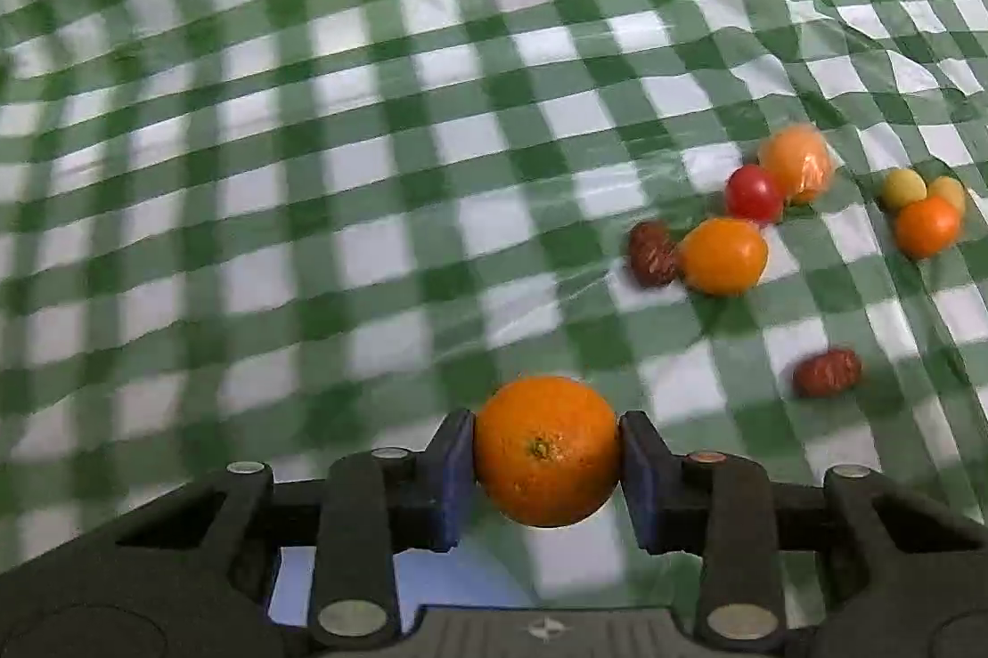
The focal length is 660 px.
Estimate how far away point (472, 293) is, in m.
0.303
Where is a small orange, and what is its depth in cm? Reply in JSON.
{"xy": [929, 223], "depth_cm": 30.4}
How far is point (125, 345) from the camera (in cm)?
27.9
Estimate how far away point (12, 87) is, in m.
0.346
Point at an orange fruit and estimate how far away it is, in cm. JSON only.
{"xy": [543, 443], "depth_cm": 13.4}
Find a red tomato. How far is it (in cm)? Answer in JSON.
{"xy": [751, 195], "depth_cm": 31.4}
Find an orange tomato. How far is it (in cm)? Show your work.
Location: (796, 154)
Edge pixels: (777, 132), (824, 191)
Span in the image = √((824 − 777)² + (191 − 132)²) = 75 px
Physical span ≈ 3.9 cm
Depth = focal length × physical span ÷ span in the image = 660 × 3.9 ÷ 75 = 34.3 cm
